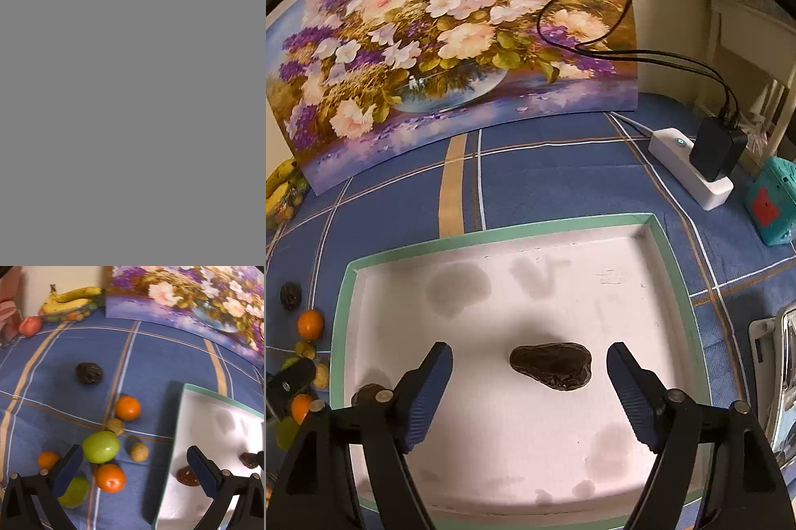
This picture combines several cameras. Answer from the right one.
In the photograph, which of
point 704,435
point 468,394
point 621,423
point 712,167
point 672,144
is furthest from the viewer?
point 672,144

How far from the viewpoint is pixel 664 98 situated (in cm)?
35.8

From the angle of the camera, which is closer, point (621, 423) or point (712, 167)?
point (621, 423)

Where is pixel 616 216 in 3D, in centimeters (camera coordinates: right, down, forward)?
(6.9, -4.0, 19.1)

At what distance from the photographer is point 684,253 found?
0.198 metres

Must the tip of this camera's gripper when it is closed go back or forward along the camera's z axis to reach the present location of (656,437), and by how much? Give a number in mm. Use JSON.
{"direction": "back", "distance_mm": 70}

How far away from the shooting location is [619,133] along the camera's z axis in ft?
0.961

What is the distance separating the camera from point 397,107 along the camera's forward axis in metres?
0.270

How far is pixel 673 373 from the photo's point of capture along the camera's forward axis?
0.505ft

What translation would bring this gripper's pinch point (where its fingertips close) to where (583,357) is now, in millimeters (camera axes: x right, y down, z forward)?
(33, 12, 15)

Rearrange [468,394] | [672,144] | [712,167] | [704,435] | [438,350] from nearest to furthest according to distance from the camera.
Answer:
[704,435] < [438,350] < [468,394] < [712,167] < [672,144]

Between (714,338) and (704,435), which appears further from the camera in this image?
(714,338)

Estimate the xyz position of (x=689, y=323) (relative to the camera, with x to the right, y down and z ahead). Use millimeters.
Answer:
(114, 40, 150)

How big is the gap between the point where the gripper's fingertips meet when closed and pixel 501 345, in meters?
0.059

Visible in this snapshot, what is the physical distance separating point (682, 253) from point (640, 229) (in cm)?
4.6

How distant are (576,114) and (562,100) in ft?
0.102

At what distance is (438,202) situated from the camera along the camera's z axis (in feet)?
0.823

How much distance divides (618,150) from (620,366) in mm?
270

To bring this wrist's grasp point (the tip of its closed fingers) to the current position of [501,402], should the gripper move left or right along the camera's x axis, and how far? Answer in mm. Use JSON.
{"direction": "left", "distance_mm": 21}

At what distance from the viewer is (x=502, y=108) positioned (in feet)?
1.005

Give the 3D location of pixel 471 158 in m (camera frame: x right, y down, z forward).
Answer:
(-0.074, -0.134, 0.287)

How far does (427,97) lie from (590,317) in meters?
0.347

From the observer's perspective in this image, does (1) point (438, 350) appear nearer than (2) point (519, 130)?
Yes

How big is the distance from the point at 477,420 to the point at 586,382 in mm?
85

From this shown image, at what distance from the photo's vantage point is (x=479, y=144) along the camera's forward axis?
303 mm

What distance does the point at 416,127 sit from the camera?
0.302 metres

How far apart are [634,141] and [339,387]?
43.1 centimetres
